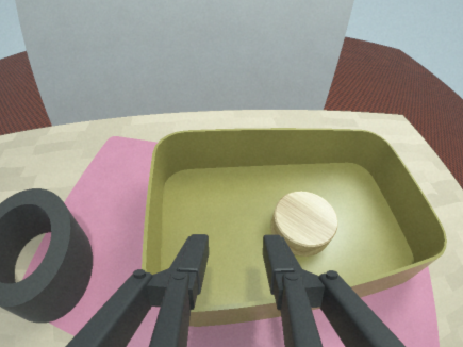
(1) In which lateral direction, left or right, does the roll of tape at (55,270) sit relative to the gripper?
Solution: left
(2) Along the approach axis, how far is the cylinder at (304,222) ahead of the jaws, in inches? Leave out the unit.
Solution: 3.4
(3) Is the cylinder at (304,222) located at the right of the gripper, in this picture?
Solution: yep
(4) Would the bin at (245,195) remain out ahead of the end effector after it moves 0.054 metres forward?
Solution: yep
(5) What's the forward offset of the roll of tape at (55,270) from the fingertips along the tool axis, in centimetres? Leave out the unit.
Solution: 0.9
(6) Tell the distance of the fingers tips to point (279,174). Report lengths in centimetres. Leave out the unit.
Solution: 16.8
